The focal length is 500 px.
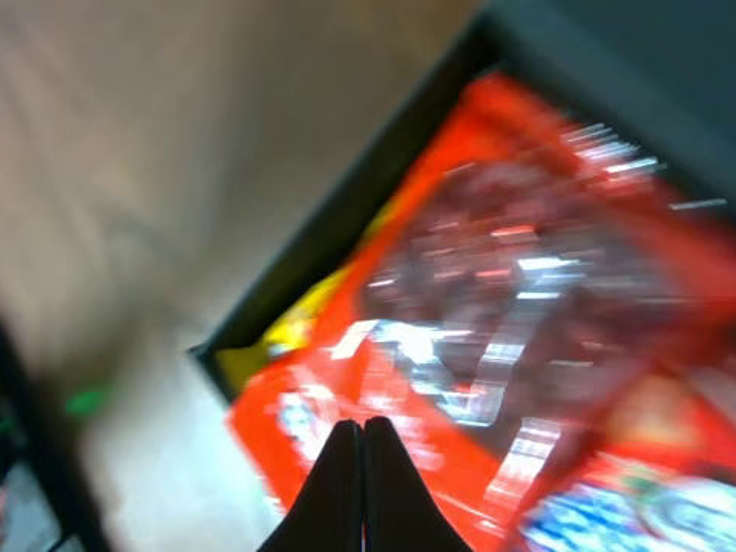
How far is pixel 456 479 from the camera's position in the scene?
15.4 cm

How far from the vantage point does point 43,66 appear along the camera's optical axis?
376 mm

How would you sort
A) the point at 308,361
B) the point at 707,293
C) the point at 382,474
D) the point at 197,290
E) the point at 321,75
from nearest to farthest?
the point at 382,474, the point at 707,293, the point at 308,361, the point at 321,75, the point at 197,290

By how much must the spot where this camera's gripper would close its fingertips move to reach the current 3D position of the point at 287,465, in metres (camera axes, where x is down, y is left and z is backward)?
(0.034, 0.026, -0.083)

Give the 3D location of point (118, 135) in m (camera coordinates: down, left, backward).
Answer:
(-0.099, 0.175, -0.343)

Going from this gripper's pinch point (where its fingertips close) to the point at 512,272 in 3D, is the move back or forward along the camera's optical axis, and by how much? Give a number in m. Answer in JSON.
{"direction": "forward", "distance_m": 0.051}

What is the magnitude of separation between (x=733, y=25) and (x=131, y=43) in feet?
1.114

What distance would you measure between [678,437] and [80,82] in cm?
41.4

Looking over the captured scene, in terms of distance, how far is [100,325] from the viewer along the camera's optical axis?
36.2 cm

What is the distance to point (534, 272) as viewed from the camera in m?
0.144

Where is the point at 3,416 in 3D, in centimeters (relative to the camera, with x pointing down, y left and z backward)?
(11.0, 28.6, -38.0)

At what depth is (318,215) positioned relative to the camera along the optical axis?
190 millimetres

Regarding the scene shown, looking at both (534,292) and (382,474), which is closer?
(382,474)

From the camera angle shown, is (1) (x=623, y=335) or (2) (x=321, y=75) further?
(2) (x=321, y=75)

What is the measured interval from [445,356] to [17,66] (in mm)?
432

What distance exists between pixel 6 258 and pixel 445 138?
41.8 cm

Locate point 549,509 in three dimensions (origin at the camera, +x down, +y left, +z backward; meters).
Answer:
(0.067, -0.052, -0.144)

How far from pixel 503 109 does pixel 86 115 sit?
13.08 inches

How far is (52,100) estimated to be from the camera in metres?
0.373

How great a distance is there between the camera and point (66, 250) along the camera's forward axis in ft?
1.230

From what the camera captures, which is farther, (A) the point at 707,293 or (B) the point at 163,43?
(B) the point at 163,43

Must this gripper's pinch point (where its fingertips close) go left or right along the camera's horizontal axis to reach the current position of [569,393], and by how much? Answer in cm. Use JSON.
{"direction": "right", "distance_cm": 5.9}

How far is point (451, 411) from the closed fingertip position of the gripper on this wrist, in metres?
0.066

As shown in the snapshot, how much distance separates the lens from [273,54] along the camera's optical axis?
28.4cm

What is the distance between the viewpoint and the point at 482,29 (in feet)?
0.534

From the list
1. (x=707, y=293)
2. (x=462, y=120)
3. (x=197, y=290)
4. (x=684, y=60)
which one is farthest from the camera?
(x=197, y=290)

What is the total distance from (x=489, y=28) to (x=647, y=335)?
10.6cm
